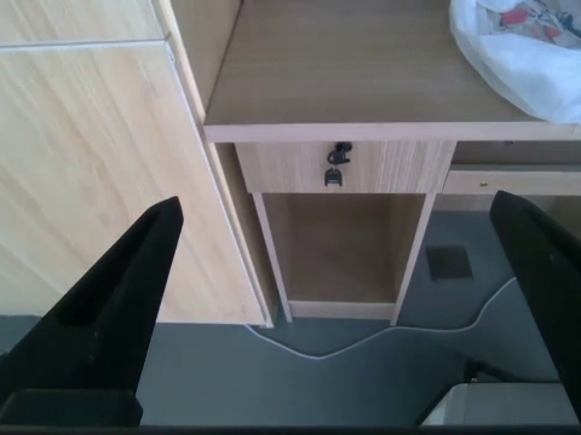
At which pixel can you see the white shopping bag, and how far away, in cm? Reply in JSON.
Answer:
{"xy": [570, 73], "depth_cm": 45.2}

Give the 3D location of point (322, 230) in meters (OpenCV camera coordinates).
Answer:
(0.089, 0.037, 1.101)

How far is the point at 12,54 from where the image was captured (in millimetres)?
430

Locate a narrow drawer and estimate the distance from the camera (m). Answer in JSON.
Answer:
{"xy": [383, 167], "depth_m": 0.565}

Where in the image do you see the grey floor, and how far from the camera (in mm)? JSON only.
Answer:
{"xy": [274, 387], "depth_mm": 965}

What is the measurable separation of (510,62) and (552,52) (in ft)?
0.143

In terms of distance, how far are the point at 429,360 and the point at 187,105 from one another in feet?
2.829

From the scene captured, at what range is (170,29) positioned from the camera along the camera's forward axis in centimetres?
41.1

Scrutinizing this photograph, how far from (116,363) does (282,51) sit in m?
0.579

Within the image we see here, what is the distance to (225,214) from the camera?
62.8 centimetres

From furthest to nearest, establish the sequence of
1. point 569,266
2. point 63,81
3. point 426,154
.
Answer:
1. point 426,154
2. point 63,81
3. point 569,266

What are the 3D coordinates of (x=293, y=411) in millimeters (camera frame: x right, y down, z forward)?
(7, 462, 928)

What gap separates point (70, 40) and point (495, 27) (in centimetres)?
50.1

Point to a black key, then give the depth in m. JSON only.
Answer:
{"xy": [334, 173], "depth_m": 0.557}

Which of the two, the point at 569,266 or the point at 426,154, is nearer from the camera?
the point at 569,266

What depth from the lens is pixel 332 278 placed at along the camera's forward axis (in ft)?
3.306

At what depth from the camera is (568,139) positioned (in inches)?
20.13

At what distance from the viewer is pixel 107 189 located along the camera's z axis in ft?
1.926

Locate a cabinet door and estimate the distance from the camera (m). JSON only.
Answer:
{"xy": [44, 169], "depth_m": 0.563}

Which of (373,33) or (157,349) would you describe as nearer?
(373,33)

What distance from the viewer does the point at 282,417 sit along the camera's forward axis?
0.922m

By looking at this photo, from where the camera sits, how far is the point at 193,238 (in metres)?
0.680

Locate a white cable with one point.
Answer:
[386,330]
